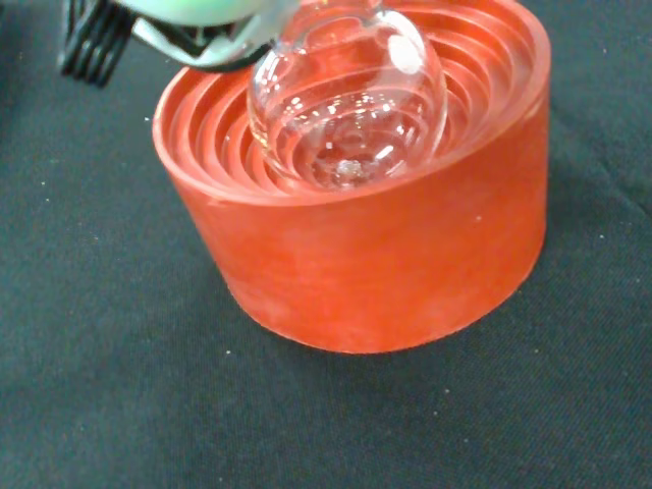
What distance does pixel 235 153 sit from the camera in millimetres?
162

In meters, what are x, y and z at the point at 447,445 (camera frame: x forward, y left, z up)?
(0.131, -0.025, -0.042)

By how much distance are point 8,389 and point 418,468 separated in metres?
0.111

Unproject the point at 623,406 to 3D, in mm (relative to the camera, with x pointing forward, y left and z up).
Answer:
(129, -60, -33)

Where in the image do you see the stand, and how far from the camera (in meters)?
[366, 245], 0.125 meters

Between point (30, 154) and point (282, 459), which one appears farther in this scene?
point (30, 154)

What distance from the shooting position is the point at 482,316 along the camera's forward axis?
0.151 metres

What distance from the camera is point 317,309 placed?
142 mm

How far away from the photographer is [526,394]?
0.444 feet

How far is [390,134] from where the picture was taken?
0.150 meters

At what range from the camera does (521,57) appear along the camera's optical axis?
5.70 inches

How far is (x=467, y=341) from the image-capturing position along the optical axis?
148 mm

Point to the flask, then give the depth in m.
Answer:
[347, 98], 0.148 m

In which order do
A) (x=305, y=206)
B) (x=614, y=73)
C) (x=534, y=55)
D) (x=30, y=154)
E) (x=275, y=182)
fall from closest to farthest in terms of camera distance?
(x=305, y=206) < (x=534, y=55) < (x=275, y=182) < (x=614, y=73) < (x=30, y=154)

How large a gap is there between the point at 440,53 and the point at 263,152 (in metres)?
0.056

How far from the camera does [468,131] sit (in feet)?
0.480

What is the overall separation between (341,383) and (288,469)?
0.076 ft

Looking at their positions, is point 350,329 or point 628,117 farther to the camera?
point 628,117

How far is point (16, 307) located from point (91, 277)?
2.3cm
